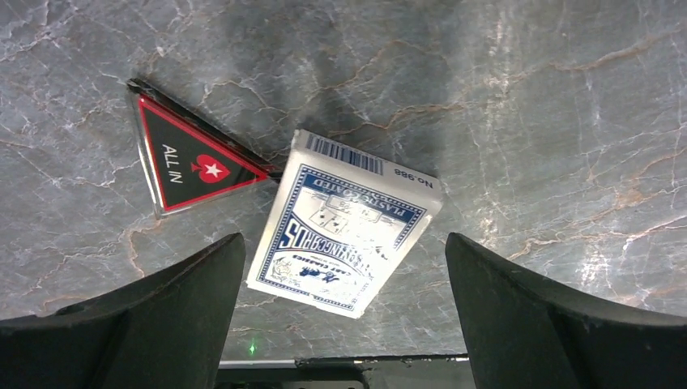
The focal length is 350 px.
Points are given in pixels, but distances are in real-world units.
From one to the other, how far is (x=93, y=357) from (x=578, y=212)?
0.186 metres

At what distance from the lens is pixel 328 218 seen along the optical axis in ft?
0.497

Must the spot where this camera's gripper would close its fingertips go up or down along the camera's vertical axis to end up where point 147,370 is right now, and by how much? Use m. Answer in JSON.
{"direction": "down", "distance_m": 0.020}

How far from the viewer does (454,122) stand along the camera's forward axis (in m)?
0.140

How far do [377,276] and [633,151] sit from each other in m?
0.122

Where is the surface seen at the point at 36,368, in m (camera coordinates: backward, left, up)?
(-0.052, 0.047, -0.026)

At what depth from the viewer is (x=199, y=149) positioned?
147 millimetres

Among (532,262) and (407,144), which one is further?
(532,262)

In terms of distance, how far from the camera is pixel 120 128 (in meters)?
0.152

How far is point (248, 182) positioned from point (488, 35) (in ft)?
0.364

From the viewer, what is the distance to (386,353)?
25.7 cm

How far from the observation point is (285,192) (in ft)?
0.473

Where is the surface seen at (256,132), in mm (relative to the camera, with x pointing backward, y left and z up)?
(-149, 39, 27)

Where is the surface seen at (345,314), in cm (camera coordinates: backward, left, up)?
(-19.4, 0.2, -6.6)

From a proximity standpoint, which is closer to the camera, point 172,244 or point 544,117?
point 544,117

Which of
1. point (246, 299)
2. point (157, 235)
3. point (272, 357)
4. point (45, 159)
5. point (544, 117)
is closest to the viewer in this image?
point (544, 117)

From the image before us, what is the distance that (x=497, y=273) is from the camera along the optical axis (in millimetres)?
96

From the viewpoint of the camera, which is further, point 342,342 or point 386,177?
point 342,342

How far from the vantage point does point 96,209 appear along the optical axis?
0.184m

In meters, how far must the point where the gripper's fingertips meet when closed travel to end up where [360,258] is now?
0.021

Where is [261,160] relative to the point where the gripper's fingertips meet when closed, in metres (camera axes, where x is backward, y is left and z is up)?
(-0.005, 0.037, 0.034)

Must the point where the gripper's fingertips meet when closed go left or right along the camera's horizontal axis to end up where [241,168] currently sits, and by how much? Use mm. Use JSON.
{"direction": "left", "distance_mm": 45}

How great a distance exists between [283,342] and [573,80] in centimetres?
23.8

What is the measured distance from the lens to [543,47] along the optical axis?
0.394 ft

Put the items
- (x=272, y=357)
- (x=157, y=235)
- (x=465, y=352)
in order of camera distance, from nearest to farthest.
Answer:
(x=157, y=235)
(x=465, y=352)
(x=272, y=357)

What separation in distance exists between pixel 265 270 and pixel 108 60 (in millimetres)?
111

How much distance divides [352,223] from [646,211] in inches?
5.39
